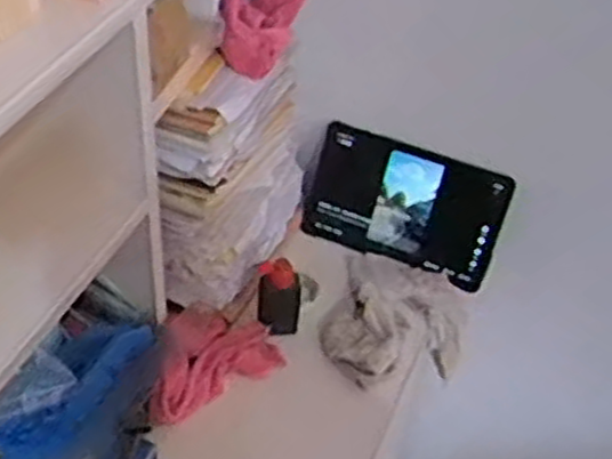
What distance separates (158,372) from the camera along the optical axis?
36.18 inches

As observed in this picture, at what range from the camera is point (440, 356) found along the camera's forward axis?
3.458 feet

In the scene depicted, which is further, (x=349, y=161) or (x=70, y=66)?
(x=349, y=161)

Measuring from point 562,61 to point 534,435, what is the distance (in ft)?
2.332

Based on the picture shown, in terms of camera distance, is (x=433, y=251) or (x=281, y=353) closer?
(x=281, y=353)

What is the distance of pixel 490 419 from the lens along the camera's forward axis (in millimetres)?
1286

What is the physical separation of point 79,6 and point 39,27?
0.035 m

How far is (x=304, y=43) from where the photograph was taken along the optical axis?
1019 millimetres

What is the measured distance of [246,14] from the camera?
898mm

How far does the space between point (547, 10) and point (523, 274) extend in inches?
18.35

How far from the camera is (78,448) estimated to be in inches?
34.25

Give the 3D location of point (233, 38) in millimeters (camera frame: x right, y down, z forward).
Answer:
(-76, -201, 907)

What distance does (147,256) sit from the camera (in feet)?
2.926

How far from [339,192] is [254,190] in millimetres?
156

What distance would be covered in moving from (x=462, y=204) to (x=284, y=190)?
0.726 ft

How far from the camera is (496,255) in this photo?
105.9cm

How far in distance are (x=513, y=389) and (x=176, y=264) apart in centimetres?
53.7

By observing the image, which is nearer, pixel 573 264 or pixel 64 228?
pixel 64 228

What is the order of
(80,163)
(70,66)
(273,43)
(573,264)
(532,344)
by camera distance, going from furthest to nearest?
(532,344) → (573,264) → (273,43) → (80,163) → (70,66)

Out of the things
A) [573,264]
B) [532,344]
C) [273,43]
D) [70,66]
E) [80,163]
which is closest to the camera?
[70,66]

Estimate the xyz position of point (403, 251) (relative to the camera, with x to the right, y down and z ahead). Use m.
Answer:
(0.124, 0.028, 1.101)

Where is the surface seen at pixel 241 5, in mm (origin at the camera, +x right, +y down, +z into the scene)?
(-67, -233, 894)

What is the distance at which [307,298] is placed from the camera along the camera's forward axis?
1.050 metres
